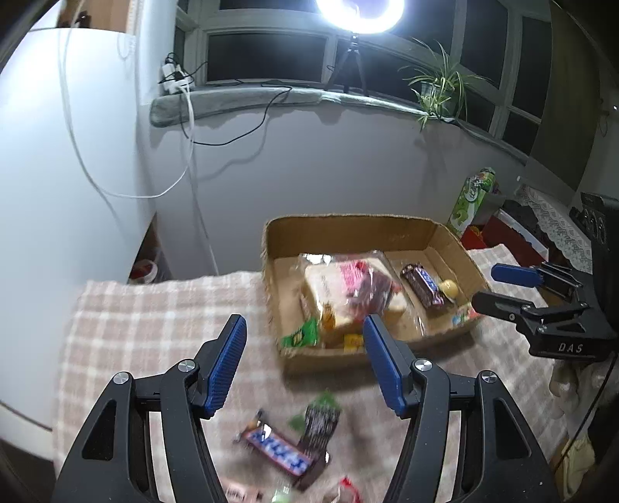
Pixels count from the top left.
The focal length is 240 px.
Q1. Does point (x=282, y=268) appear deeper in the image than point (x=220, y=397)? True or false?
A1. true

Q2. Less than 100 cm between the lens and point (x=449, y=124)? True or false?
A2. true

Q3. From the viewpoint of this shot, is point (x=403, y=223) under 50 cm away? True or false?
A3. true

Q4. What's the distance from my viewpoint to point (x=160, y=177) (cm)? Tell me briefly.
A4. About 53.5 cm.

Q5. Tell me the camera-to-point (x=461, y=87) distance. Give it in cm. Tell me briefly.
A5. Roughly 47.6 cm.

